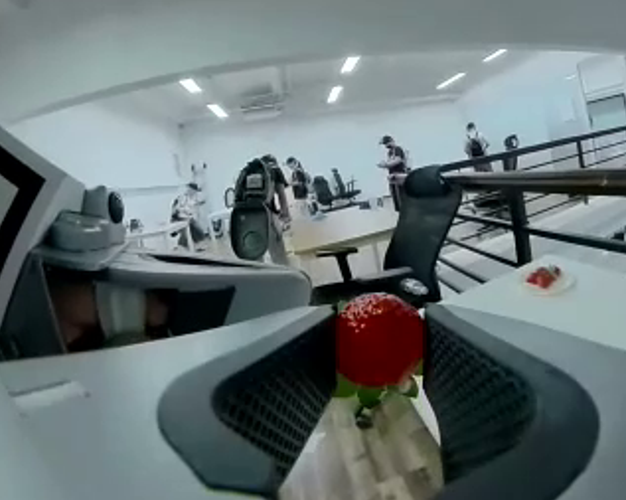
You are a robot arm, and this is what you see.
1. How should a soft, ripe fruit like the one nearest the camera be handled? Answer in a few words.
Gently, without squeezing hard
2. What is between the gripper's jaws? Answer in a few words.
A red strawberry
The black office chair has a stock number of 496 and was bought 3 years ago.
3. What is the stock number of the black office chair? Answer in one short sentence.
The black office chair's stock number is 496.
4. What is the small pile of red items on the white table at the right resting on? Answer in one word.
Plate
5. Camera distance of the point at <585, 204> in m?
2.82 m.
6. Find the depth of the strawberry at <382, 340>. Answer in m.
0.10 m.
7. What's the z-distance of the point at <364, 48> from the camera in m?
2.14 m.
